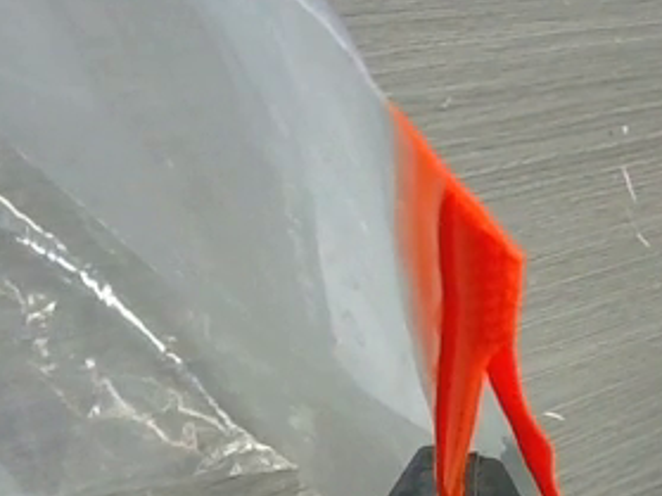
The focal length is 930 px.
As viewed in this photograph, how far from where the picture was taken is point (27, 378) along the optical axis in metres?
0.306

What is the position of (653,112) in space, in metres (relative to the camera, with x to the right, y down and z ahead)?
(0.151, -0.064, 0.428)

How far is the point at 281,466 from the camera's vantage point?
332 millimetres

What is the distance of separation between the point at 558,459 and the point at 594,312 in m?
0.067

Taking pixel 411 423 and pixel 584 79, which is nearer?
pixel 411 423

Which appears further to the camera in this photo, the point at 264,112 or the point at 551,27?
the point at 551,27

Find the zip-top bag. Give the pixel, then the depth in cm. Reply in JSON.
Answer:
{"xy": [65, 145], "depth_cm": 32.4}

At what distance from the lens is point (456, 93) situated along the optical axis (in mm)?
386

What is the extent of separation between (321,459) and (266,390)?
0.107 ft

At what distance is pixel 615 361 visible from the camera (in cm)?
39.7

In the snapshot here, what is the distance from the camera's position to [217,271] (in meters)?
0.336

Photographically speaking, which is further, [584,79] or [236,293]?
[584,79]

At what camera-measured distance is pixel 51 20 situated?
32.9 cm

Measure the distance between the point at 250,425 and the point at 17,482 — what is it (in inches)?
3.02

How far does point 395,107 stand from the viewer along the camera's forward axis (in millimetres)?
373

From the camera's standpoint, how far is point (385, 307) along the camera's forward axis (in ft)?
1.175

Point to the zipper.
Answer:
(470, 297)

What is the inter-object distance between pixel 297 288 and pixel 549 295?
0.113 meters

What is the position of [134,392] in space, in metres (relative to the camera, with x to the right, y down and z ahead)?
(-0.065, 0.049, 0.317)
